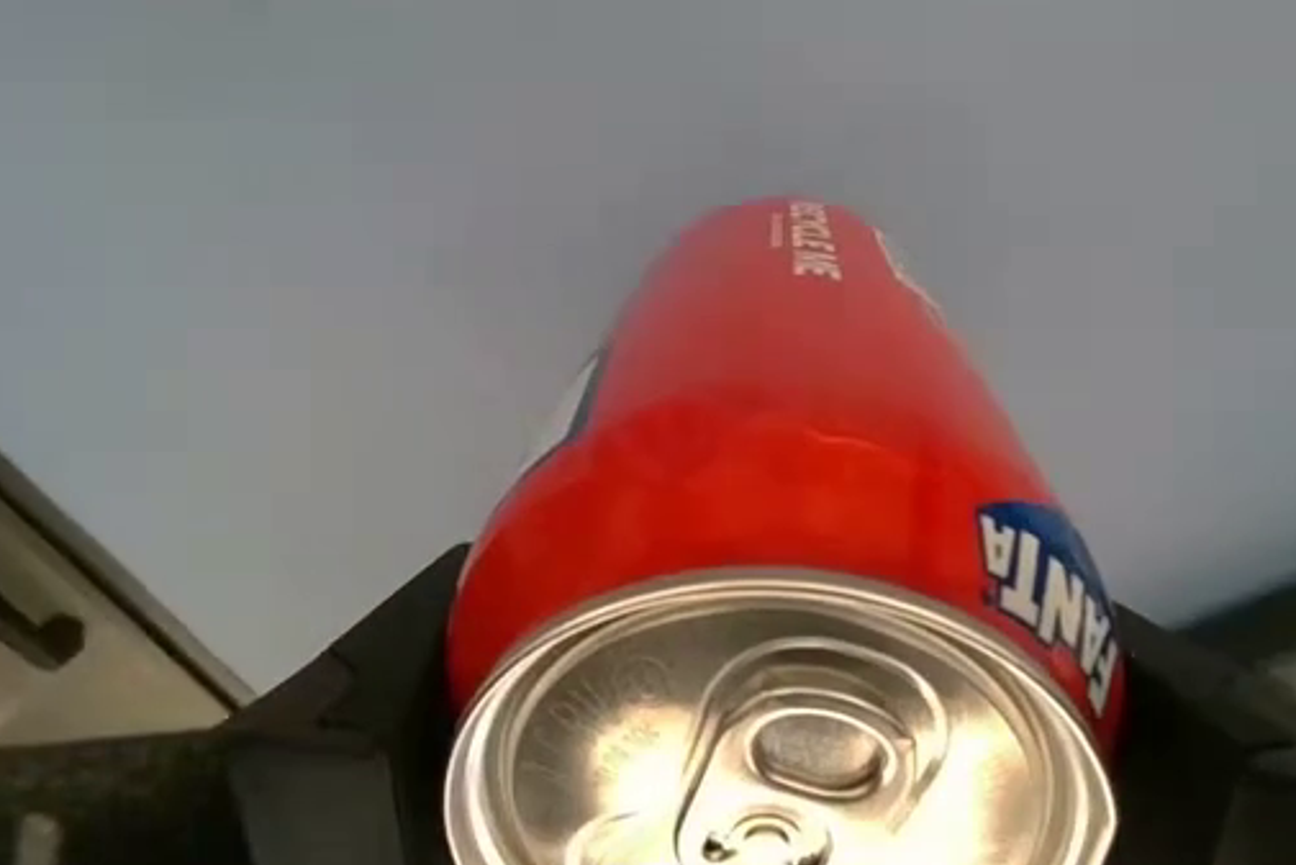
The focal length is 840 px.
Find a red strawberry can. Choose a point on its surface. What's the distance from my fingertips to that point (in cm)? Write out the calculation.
Where the fingertips would meet: pixel (766, 609), depth ~ 10.9 cm
Red strawberry can: pixel (786, 668), depth ~ 7.1 cm
Ahead = object depth - fingertip depth = 7.1 - 10.9 = -3.8 cm
Right of the fingertips ~ -0.2 cm
Down from the fingertips ~ -0.1 cm
Distance = sqrt(ahead**2 + right**2 + down**2) = sqrt((-3.8)**2 + (-0.2)**2 + (-0.1)**2) = 3.8 cm
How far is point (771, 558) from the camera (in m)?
0.067
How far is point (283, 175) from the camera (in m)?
0.205
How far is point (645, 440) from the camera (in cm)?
7.8
